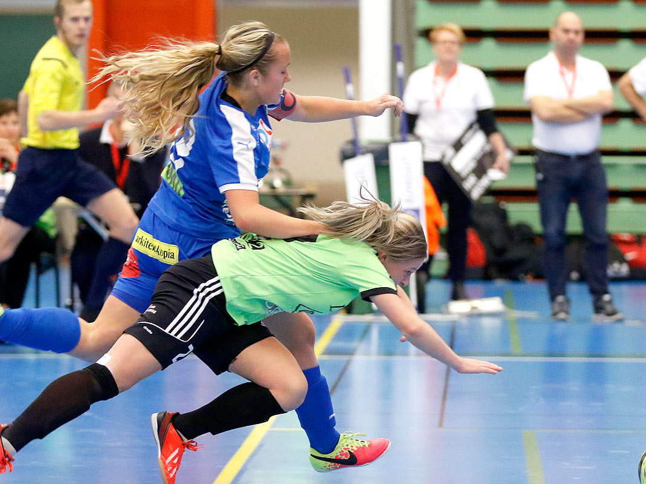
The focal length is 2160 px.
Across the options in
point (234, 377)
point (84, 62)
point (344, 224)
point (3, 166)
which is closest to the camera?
point (344, 224)

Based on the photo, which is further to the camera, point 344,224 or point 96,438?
point 96,438

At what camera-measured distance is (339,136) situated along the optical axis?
1382 inches

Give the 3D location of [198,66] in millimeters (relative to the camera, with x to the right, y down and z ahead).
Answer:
(-396, -559, 6875)

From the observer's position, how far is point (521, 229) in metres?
21.2

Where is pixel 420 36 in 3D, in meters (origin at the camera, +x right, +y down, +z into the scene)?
(1.00, -2.11, 22.19)

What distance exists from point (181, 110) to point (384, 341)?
7.01m

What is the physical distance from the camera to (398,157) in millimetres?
15312

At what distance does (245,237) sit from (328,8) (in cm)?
2747

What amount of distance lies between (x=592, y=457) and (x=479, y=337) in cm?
597

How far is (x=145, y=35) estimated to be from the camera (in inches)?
1032

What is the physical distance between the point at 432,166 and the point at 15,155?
3.30m

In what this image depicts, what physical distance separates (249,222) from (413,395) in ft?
12.5

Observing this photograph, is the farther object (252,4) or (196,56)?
(252,4)

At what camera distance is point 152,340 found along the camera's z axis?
6586 millimetres

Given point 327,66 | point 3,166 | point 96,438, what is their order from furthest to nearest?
point 327,66 > point 3,166 > point 96,438

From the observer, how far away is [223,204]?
23.8 ft

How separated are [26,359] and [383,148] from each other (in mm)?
4734

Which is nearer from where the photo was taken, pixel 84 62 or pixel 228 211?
pixel 228 211

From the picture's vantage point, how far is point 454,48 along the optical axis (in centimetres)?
1647

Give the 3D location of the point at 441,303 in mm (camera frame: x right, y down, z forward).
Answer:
(965, 497, 17516)

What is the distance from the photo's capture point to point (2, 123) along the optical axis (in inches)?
600

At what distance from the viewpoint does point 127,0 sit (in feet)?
87.3
